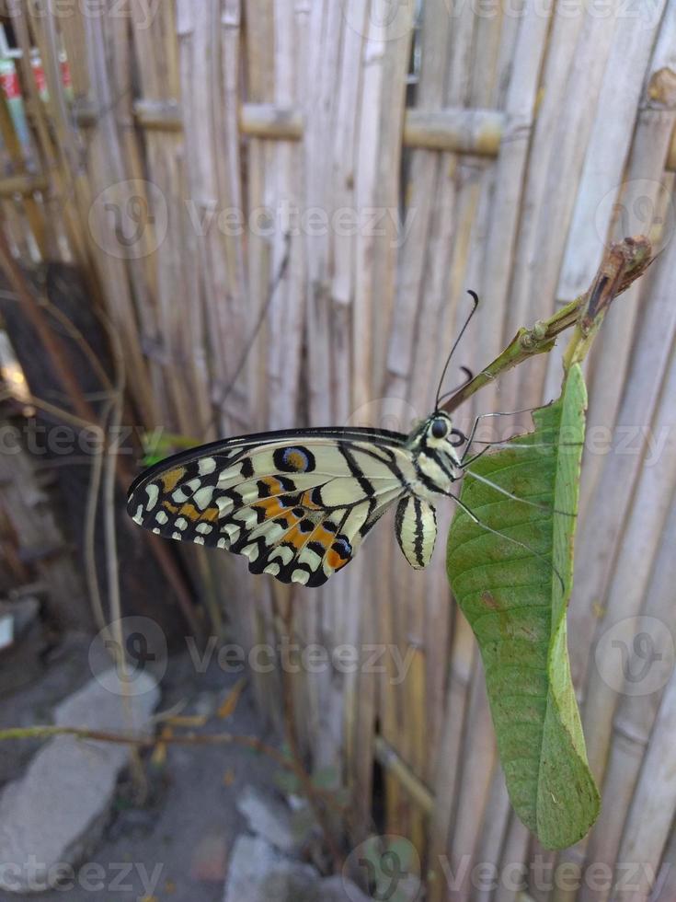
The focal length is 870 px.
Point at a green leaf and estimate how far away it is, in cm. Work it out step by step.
Position in the image: (532, 616)
Endpoints: (543, 844), (568, 373)
Size in the image = √((568 − 543)² + (844 − 373)²) = 472 px
True size ≈ 6.1 cm
Distance = focal length × true size ÷ size in the image = 870 × 6.1 ÷ 472 = 11.2 cm
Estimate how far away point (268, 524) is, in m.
0.17
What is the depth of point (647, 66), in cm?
16.2
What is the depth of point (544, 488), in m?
0.11
